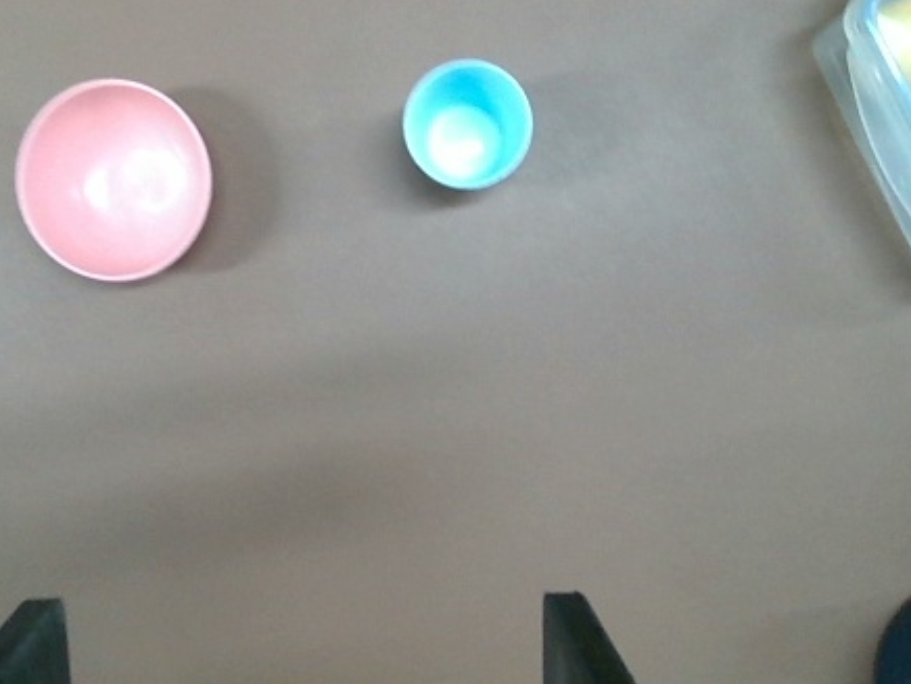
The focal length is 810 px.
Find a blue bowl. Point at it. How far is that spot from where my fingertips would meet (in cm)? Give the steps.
Where the fingertips would meet: at (309, 605), depth: about 16.4 cm
Blue bowl: at (466, 114), depth: about 56.1 cm
Forward = object depth - fingertip depth = 56.1 - 16.4 = 39.7 cm
Right of the fingertips: about 8.3 cm
Down from the fingertips: about -19.6 cm
Straight-line distance = sqrt(forward^2 + right^2 + down^2) = sqrt(39.7^2 + 8.3^2 + (-19.6)^2) = 45.0 cm
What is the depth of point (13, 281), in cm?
61.4
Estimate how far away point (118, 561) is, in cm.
62.0
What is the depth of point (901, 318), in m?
0.551
